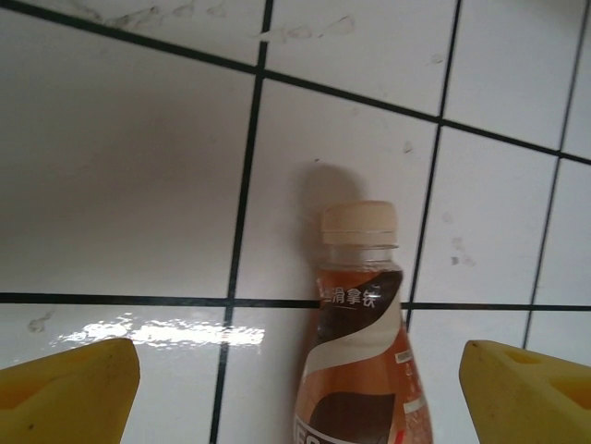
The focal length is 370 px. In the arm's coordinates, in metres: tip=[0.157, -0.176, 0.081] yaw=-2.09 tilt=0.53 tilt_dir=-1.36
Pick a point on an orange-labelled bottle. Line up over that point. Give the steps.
Orange-labelled bottle: pixel (360, 395)
Where the gripper would land: (230, 284)
Offset right in the picture ≈ 0.037 m
Offset up in the picture ≈ -0.035 m
Picture right, in the arm's axes = (cos(yaw), sin(yaw)) = (cos(-2.09), sin(-2.09)) = (-0.496, -0.868)
Picture up, in the arm's axes = (-sin(yaw), cos(yaw)) = (0.868, -0.496)
Move = offset right × picture right + offset up × picture up = 0.037 × (-0.496, -0.868) + (-0.035) × (0.868, -0.496) = (-0.049, -0.015) m
New position = tip + move = (0.157, -0.176) + (-0.049, -0.015) = (0.108, -0.191) m
Length of the move = √((-0.049)² + (-0.015)²) = 0.051 m
Lined up to begin with (within 0.02 m)? 0.051 ≥ 0.02, so no
